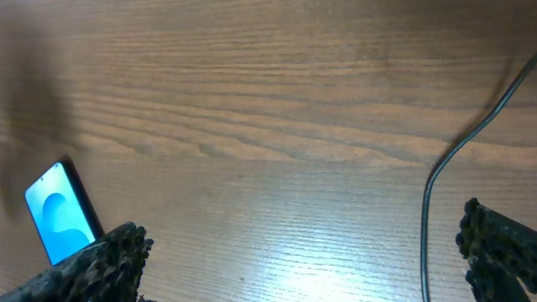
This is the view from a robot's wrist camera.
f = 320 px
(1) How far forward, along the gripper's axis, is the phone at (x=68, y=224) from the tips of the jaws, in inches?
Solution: 7.9 inches in the pointing direction.
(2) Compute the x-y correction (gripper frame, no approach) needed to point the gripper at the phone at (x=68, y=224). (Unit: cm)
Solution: It's 24.8 centimetres to the left and 17.5 centimetres down.
